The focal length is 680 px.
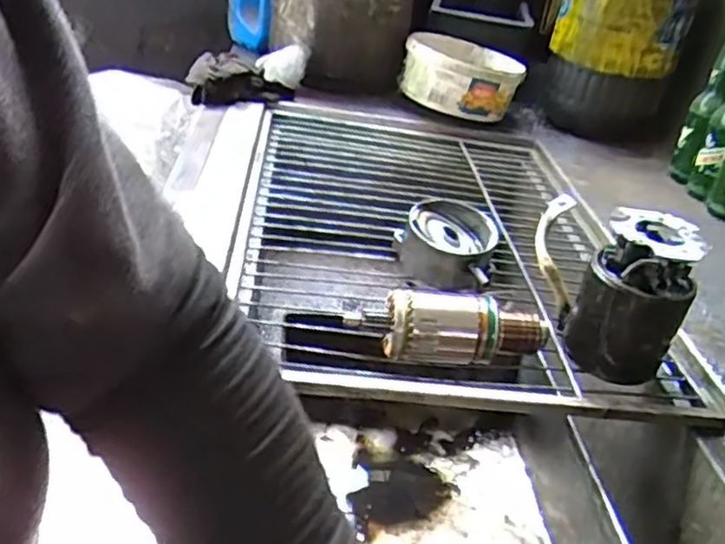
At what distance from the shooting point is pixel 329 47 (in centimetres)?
109.3

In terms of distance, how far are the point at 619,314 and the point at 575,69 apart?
2.045 feet

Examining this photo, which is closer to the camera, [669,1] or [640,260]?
[640,260]

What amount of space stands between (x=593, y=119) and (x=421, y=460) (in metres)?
0.662

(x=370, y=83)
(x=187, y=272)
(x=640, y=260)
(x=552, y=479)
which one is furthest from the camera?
(x=370, y=83)

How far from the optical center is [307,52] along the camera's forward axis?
109.5 centimetres

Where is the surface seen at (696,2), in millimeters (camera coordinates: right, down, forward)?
(472, -381, 961)

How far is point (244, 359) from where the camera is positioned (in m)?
0.272

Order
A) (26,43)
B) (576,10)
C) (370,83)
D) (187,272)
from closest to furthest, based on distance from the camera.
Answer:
(26,43) → (187,272) → (576,10) → (370,83)

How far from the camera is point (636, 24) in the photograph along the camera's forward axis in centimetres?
97.2

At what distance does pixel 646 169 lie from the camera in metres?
1.009

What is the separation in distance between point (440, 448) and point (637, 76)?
635 millimetres

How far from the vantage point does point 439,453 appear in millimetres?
743

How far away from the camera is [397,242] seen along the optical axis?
709 mm

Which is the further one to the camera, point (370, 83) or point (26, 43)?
point (370, 83)

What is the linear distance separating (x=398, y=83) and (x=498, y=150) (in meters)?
0.213

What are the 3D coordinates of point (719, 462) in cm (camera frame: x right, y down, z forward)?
(28.7, 15.3, 54.8)

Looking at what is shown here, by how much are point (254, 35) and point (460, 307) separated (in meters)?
0.931

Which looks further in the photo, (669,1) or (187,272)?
(669,1)

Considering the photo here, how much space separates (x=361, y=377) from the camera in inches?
21.13

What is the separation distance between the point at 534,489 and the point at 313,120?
623mm

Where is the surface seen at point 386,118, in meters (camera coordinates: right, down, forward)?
(0.037, -0.242, 1.070)

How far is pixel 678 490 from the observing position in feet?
1.939
